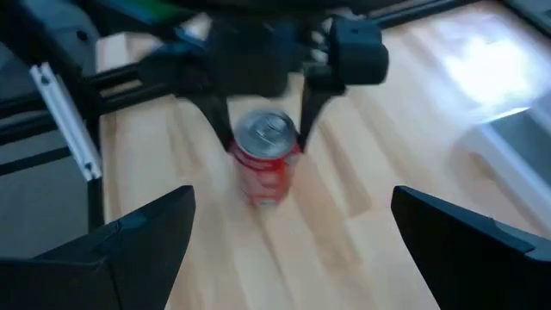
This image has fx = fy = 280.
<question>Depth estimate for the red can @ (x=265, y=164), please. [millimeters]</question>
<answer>245</answer>
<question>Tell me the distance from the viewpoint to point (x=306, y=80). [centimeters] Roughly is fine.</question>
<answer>22</answer>
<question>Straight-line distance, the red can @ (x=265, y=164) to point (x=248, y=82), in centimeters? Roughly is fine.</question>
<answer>10</answer>
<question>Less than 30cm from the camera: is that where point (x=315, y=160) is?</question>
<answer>no</answer>
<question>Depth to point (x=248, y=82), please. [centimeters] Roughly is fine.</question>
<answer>16</answer>
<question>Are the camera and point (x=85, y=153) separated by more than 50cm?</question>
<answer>no</answer>
